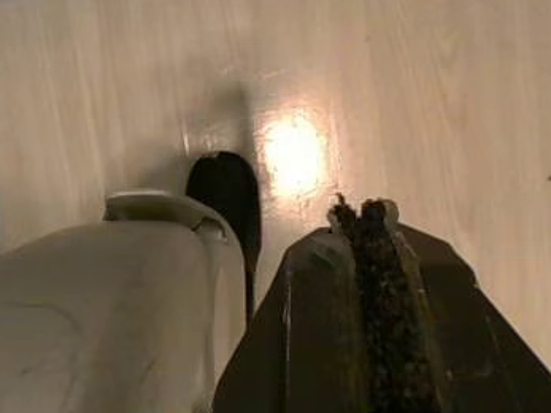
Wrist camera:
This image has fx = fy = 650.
pixel column 146, row 84 depth (from camera) ... 61 cm.
pixel column 516, row 100 camera distance ... 63 cm.
pixel column 524, row 104 camera depth ... 63 cm.
sensor-to-pixel column 70, row 321 distance ... 14 cm.
